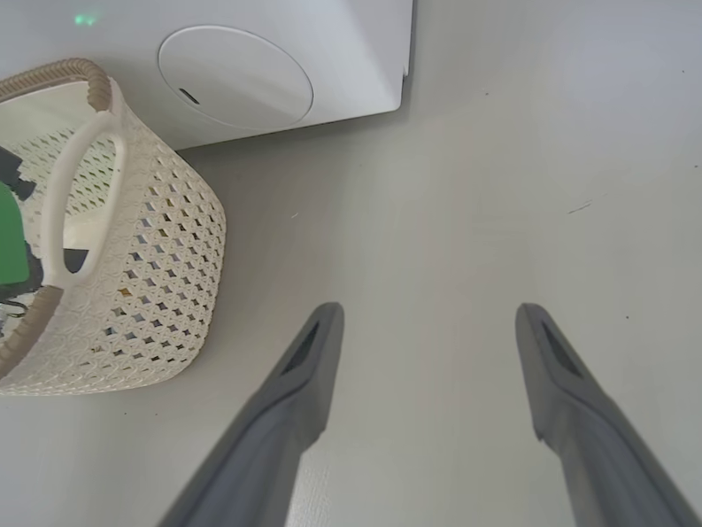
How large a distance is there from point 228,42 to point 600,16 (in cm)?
27.5

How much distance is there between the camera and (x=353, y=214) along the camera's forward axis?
342mm

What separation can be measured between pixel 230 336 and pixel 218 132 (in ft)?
0.57

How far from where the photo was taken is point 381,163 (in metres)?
0.35

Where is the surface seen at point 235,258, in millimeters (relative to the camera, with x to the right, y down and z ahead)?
(-95, -5, 381)

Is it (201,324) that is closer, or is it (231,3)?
(231,3)

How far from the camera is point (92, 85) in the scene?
10.71 inches

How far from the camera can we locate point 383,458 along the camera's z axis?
0.28 meters

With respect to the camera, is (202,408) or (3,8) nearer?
(3,8)

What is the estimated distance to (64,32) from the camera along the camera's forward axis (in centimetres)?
29.1

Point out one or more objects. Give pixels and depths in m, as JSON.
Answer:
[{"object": "washing machine", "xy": [344, 16], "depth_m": 0.251}]

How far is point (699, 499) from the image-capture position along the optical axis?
196 millimetres

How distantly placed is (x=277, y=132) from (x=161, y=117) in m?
0.09

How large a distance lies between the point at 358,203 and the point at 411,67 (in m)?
0.13

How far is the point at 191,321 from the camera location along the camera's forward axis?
1.107ft

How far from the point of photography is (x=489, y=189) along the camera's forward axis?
0.30 m

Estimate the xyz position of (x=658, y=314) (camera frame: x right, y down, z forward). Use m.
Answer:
(0.177, 0.030, 0.228)

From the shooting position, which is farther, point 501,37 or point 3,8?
point 501,37
